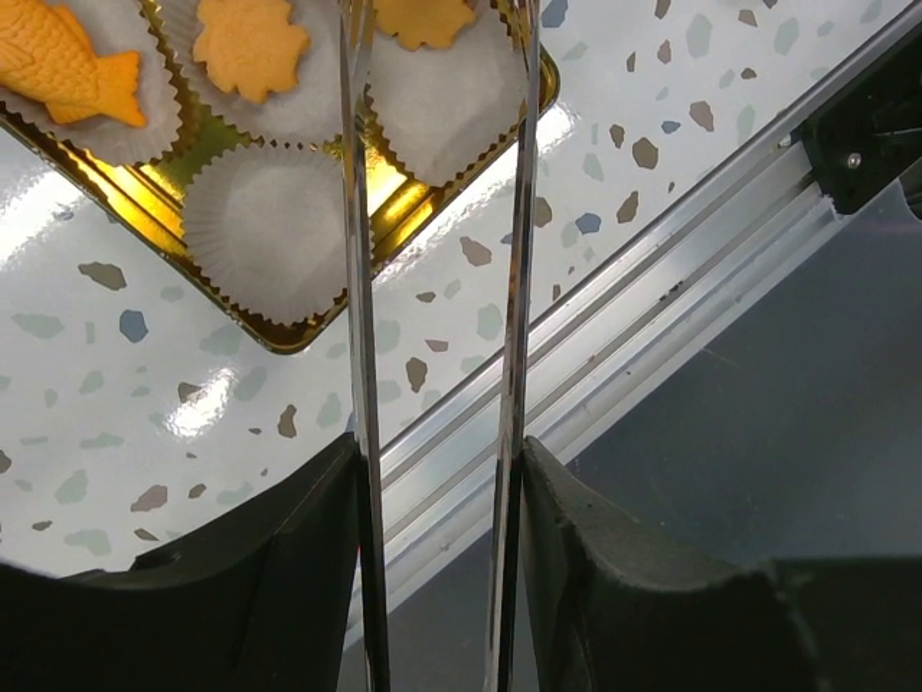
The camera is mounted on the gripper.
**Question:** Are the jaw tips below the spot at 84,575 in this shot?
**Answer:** no

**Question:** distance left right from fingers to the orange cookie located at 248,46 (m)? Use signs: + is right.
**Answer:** -0.081

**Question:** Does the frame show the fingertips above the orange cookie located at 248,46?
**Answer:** no

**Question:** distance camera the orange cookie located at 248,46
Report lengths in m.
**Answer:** 0.225

